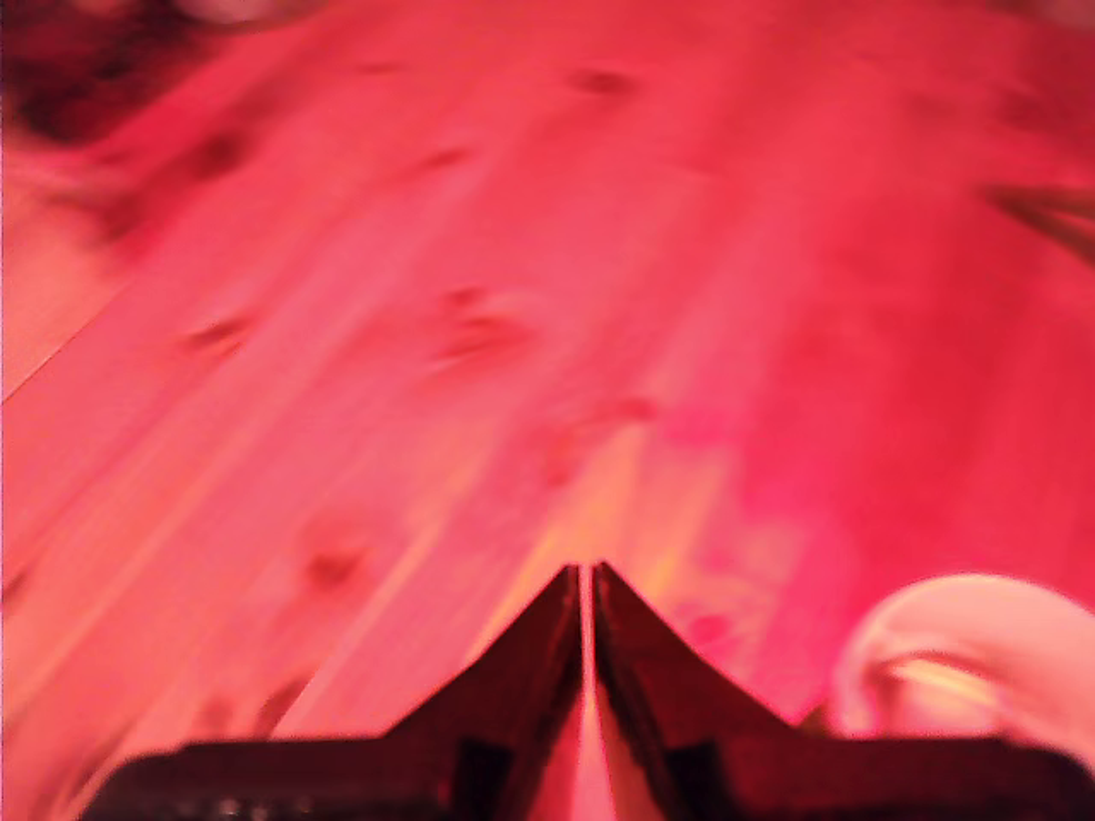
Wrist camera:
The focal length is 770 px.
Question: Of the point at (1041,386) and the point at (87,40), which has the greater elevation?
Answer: The point at (87,40).

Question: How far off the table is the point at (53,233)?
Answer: About 47 mm.

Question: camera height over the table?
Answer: About 298 mm.

